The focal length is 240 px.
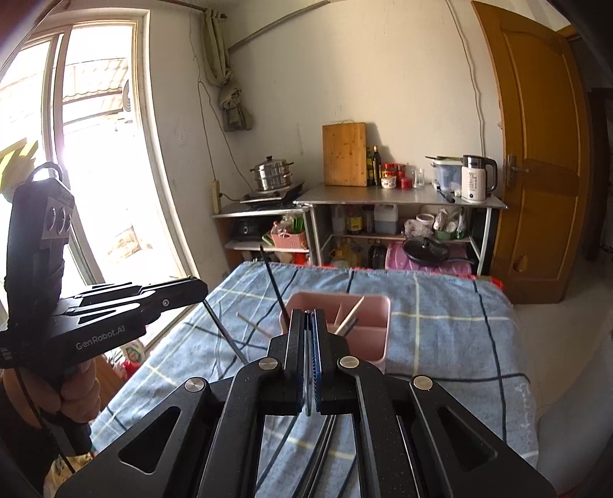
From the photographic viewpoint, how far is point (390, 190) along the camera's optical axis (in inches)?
51.98

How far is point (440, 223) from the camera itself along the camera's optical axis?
1315mm

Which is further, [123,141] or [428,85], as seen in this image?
[123,141]

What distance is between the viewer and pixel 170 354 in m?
0.438

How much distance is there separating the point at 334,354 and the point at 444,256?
1.353 meters

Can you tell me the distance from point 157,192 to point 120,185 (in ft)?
6.445

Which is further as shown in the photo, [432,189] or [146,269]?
[146,269]

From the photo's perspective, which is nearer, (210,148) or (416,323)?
(416,323)

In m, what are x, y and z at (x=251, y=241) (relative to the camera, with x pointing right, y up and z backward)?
(-0.381, 0.114, -1.660)

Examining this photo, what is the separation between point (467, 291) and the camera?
0.459 metres

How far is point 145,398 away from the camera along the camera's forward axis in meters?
0.327

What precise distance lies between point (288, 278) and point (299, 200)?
784mm

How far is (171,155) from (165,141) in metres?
0.104

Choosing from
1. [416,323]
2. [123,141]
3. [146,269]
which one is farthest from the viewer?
[146,269]

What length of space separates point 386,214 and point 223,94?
1511mm

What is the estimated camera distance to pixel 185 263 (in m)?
1.500

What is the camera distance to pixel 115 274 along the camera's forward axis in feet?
8.830

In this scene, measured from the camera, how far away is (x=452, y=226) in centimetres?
130.9

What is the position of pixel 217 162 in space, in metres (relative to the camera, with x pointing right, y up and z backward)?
(-0.638, 0.693, -1.535)

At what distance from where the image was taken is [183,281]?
0.161m

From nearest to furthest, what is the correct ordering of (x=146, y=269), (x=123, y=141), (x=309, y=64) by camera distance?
(x=309, y=64) → (x=123, y=141) → (x=146, y=269)

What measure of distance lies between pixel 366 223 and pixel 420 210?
1.347ft

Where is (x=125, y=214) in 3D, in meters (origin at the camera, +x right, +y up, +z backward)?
(-2.782, 0.662, -2.829)
